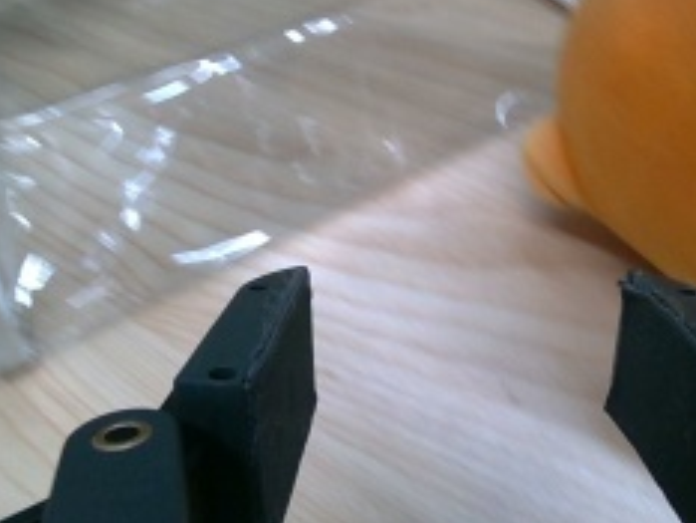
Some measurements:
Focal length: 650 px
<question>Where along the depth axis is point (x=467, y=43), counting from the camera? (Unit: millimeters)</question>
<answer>about 258 mm</answer>
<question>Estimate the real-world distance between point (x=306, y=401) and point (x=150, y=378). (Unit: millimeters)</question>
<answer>about 86 mm</answer>
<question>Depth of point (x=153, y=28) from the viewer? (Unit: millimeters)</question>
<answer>about 284 mm</answer>
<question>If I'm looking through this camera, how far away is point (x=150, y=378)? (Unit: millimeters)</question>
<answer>about 174 mm</answer>
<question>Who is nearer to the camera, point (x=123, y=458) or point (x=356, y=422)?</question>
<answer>point (x=123, y=458)</answer>
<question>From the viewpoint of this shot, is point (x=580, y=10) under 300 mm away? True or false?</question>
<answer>true</answer>
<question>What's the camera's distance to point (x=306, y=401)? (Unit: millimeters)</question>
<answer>about 101 mm</answer>
